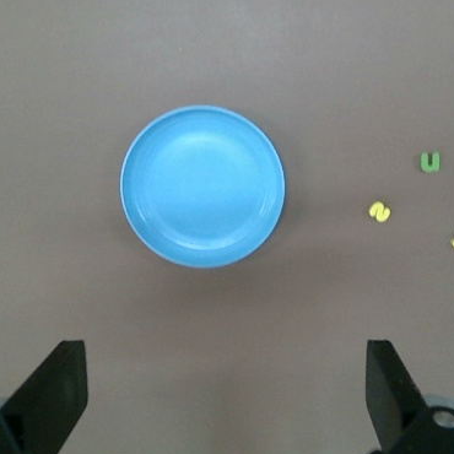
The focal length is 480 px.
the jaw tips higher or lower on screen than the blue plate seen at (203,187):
lower
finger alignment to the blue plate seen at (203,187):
5.9 cm left; 0.4 cm up
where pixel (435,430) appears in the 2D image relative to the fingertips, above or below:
below
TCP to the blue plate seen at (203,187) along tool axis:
43.1 cm
